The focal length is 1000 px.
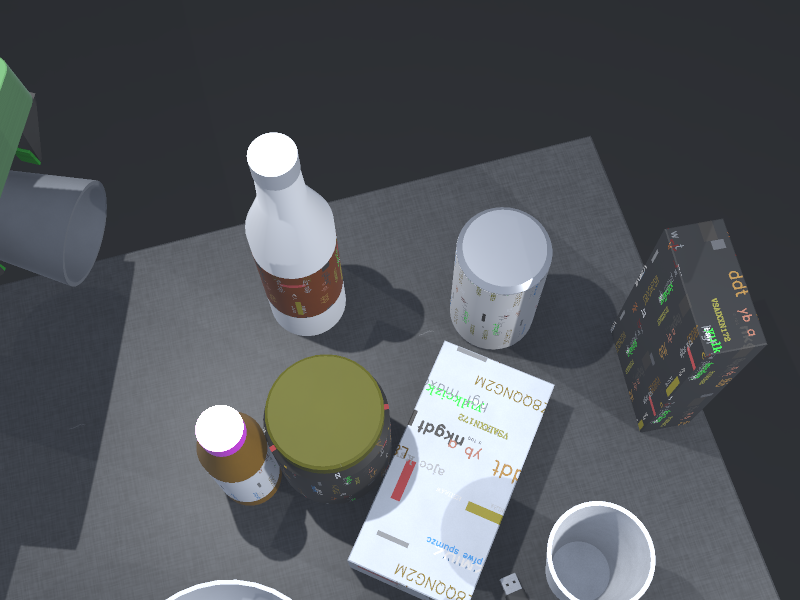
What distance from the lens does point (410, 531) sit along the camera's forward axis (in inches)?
27.43

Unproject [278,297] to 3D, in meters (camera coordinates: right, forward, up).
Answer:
(-0.088, 0.727, 0.002)

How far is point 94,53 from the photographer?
5.857 feet

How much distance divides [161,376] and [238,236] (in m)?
0.131

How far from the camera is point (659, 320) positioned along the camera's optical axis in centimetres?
66.7

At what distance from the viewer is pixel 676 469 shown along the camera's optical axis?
0.751 meters

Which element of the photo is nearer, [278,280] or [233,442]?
[233,442]

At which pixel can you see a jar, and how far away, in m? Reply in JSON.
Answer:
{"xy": [329, 428], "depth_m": 0.654}

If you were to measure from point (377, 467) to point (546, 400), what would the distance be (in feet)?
0.439

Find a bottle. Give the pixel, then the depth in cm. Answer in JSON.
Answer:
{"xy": [293, 240], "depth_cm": 64.9}

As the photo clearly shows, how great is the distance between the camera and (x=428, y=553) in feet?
2.267

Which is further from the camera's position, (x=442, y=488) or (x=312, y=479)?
(x=442, y=488)

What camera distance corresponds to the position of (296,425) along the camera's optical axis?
0.655m

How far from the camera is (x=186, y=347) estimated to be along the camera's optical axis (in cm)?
79.0

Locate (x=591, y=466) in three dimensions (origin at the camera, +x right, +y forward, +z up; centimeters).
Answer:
(14.4, 75.3, -12.5)

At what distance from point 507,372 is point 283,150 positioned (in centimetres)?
25.3

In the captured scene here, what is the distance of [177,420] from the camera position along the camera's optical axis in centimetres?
76.8

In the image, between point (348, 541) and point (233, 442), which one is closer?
point (233, 442)

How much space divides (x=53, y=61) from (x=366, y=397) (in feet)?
4.448
